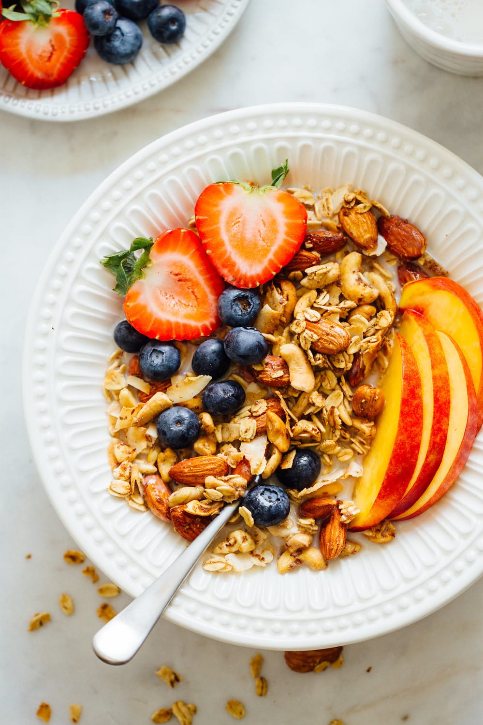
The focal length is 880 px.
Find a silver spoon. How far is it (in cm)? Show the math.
Location: (154, 597)
Opposite edges: (102, 658), (259, 475)
Size in the image = sqrt((259 - 102)**2 + (658 - 475)**2) = 241 px
True size ~ 8.6 cm
Depth = focal length * true size / size in the image = 880 * 8.6 / 241 = 31.4 cm
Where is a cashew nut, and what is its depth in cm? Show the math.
Location: (355, 281)
Opposite edges: (346, 256), (365, 304)
Size in the image = sqrt((365 - 346)**2 + (304 - 256)**2) = 52 px
True size ~ 2.0 cm
Depth = focal length * true size / size in the image = 880 * 2.0 / 52 = 33.8 cm
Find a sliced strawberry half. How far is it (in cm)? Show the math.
Location: (249, 228)
Opposite edges: (201, 240), (306, 215)
Size in the image = sqrt((306 - 201)**2 + (240 - 215)**2) = 108 px
True size ~ 4.1 cm
Depth = focal length * true size / size in the image = 880 * 4.1 / 108 = 33.4 cm
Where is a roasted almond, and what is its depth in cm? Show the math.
Location: (198, 470)
Opposite edges: (169, 474), (227, 464)
Size in the image = sqrt((227 - 169)**2 + (474 - 464)**2) = 59 px
True size ~ 2.2 cm
Depth = focal length * true size / size in the image = 880 * 2.2 / 59 = 32.8 cm
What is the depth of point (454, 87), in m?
0.37
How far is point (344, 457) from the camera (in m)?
0.34
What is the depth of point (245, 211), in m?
0.34
